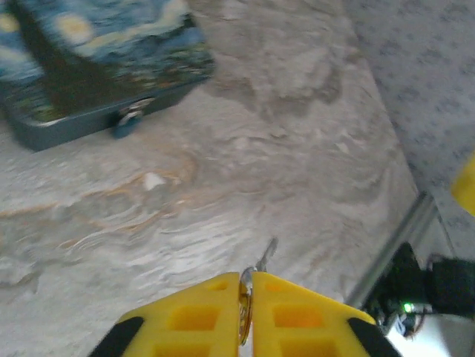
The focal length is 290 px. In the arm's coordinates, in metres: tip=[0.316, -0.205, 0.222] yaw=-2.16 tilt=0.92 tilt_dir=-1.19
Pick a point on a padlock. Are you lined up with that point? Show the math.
Padlock: at (126, 123)
Where the gripper would land, going straight down: (106, 269)
Gap right in the picture ≈ -0.003 m
Gap up in the picture ≈ 0.129 m
Picture right, in the arm's axes = (cos(yaw), sin(yaw)) = (cos(-2.16), sin(-2.16)) = (-0.556, -0.831)
Picture up, in the arm's axes = (-sin(yaw), cos(yaw)) = (0.831, -0.556)
Move = gap right × picture right + gap up × picture up = -0.003 × (-0.556, -0.831) + 0.129 × (0.831, -0.556) = (0.109, -0.069) m
New position = tip + move = (0.316, -0.205) + (0.109, -0.069) = (0.425, -0.274) m
Length of the move = √(0.109² + (-0.069)²) = 0.129 m
Lined up (within 0.02 m)? 0.129 ≥ 0.02, so no
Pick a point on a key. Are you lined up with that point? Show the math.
Key: at (265, 255)
Where the gripper would land, going straight down: (106, 269)
Gap right in the picture ≈ 0.189 m
Gap up in the picture ≈ 0.014 m
Picture right, in the arm's axes = (cos(yaw), sin(yaw)) = (cos(-2.16), sin(-2.16)) = (-0.556, -0.831)
Picture up, in the arm's axes = (-sin(yaw), cos(yaw)) = (0.831, -0.556)
Move = gap right × picture right + gap up × picture up = 0.189 × (-0.556, -0.831) + 0.014 × (0.831, -0.556) = (-0.093, -0.165) m
New position = tip + move = (0.316, -0.205) + (-0.093, -0.165) = (0.223, -0.370) m
Length of the move = √((-0.093)² + (-0.165)²) = 0.189 m
Lined up (within 0.02 m)? 0.189 ≥ 0.02, so no
